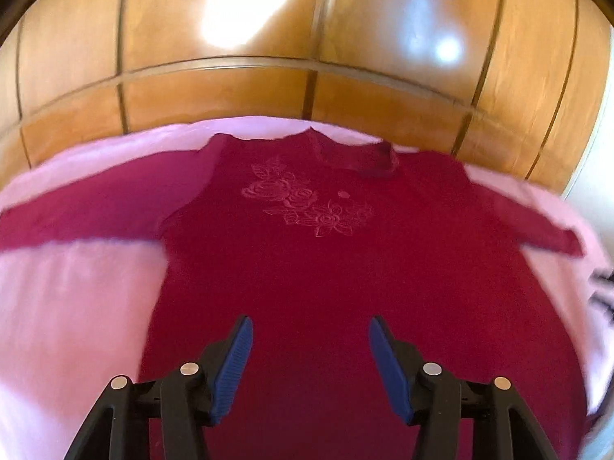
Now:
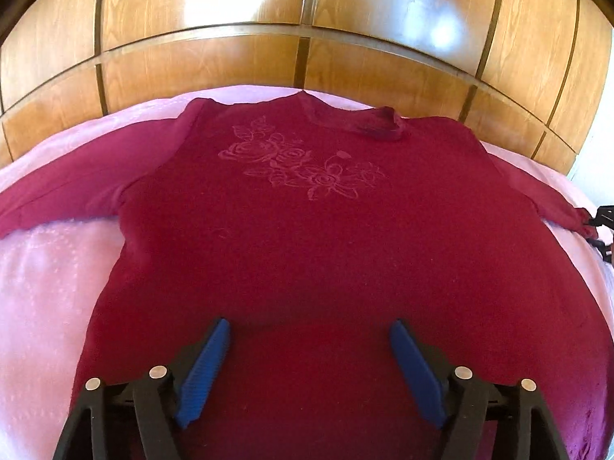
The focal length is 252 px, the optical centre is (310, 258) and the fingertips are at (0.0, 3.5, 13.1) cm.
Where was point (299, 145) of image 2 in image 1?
[307, 185]
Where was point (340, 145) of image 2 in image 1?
[341, 185]
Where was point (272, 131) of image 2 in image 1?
[284, 170]
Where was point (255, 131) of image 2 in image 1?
[270, 170]
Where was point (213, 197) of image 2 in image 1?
[239, 230]
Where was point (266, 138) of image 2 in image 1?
[279, 177]
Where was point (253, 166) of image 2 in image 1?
[271, 204]
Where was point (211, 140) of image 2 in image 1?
[234, 177]
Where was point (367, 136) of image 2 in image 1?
[365, 175]
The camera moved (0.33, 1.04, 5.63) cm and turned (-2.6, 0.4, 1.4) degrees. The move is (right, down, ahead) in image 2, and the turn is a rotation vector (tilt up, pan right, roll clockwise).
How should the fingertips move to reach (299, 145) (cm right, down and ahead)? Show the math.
Same point in image 1: (307, 185)
Lens distortion: too large to triangulate
Estimated depth ≈ 21.0 cm
Right of the camera ≈ -1.0 cm
Down from the camera ≈ -10.2 cm
Offset = (right, down, depth) - fingertips = (-1.0, -10.2, 21.0) - (0.0, 3.5, 13.1) = (-1.0, -13.7, 7.9) cm
Would closing now pinch that exact spot? no
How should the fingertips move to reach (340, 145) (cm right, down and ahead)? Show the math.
Same point in image 1: (341, 185)
Lens distortion: too large to triangulate
Estimated depth ≈ 22.0 cm
Right of the camera ≈ 2.8 cm
Down from the camera ≈ -10.7 cm
Offset = (right, down, depth) - fingertips = (2.8, -10.7, 22.0) - (0.0, 3.5, 13.1) = (2.8, -14.2, 8.9) cm
Would closing now pinch that exact spot? no
